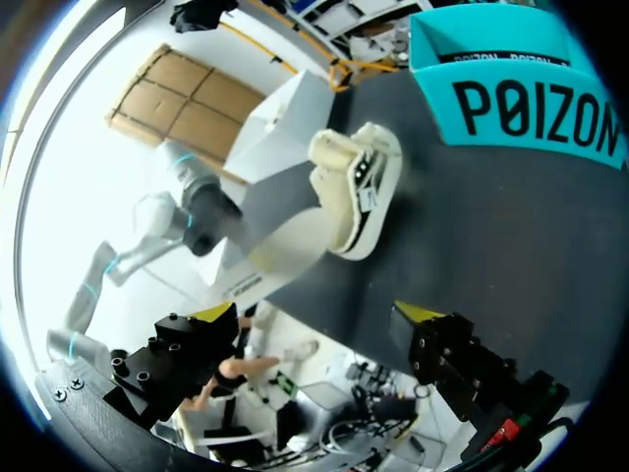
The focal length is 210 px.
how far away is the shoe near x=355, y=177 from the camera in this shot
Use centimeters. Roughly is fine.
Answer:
Approximately 28 cm.
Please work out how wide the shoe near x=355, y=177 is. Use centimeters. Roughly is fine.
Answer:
Approximately 13 cm.
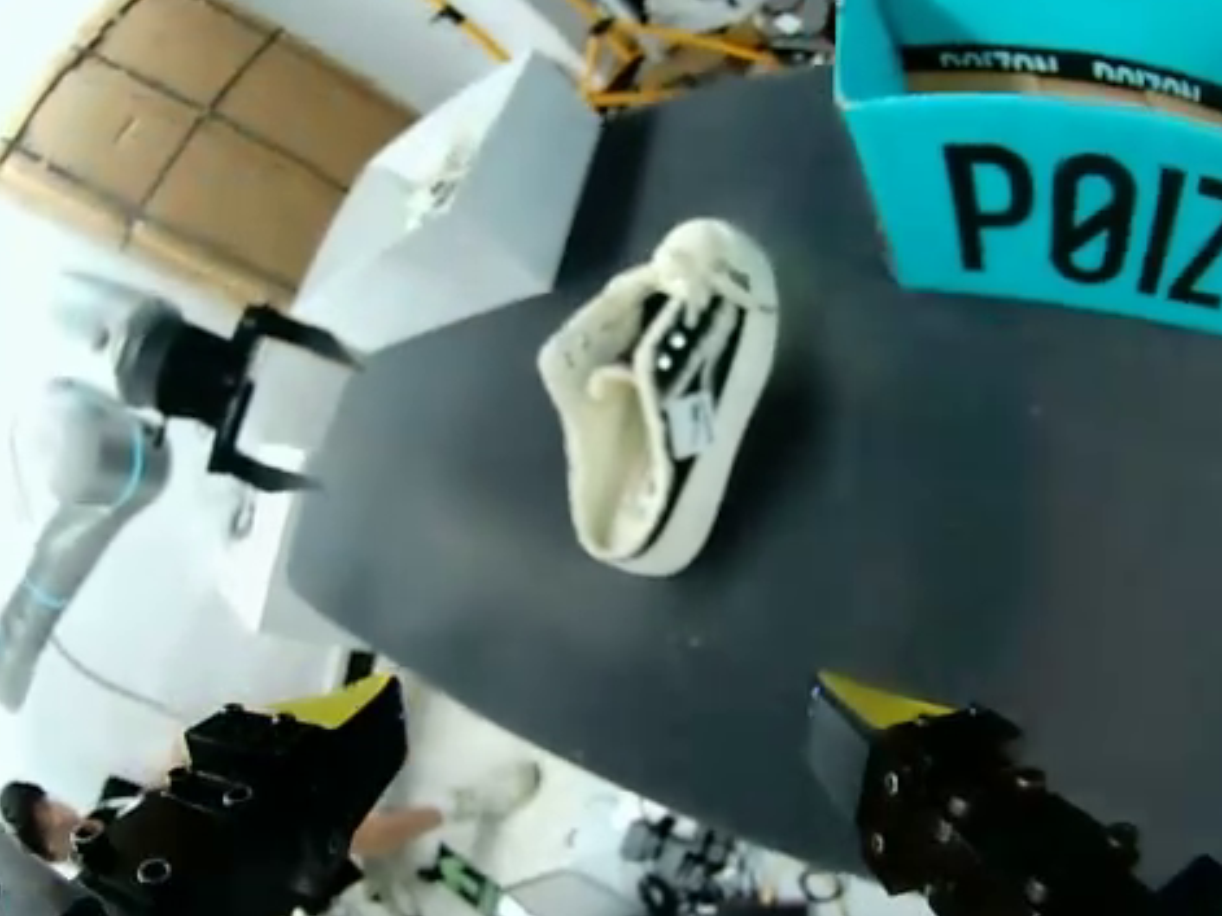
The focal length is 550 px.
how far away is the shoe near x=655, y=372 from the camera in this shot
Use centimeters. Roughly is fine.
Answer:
Approximately 29 cm.
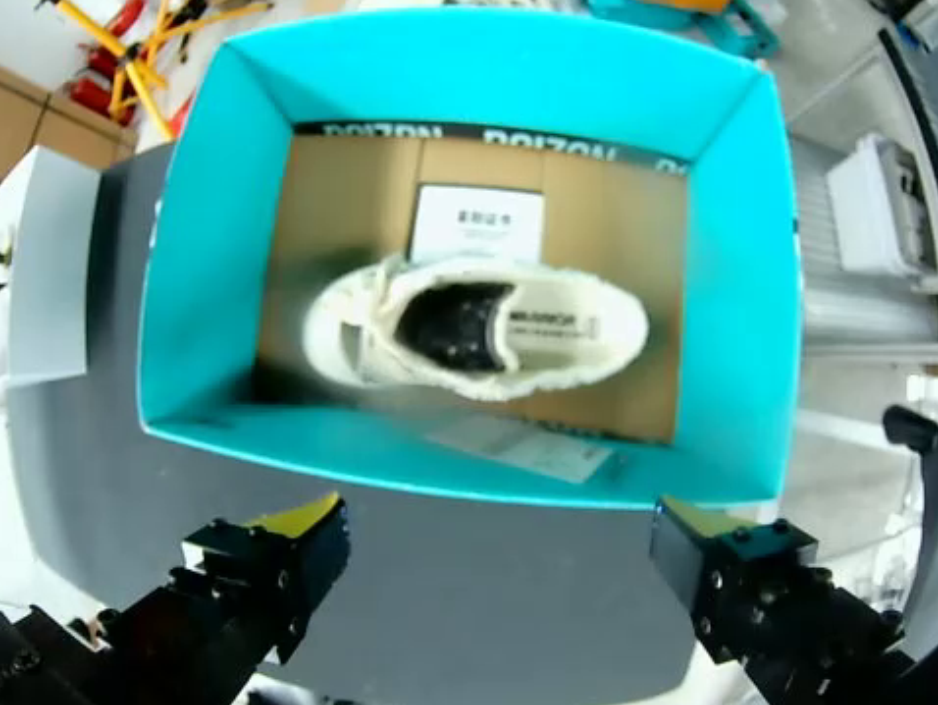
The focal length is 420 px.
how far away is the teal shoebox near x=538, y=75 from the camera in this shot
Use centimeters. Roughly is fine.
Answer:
Approximately 25 cm.
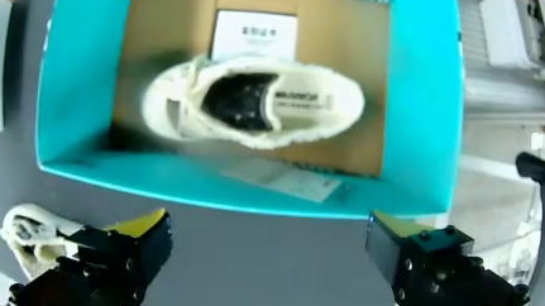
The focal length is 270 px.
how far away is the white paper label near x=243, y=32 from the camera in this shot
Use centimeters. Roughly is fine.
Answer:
Approximately 34 cm.
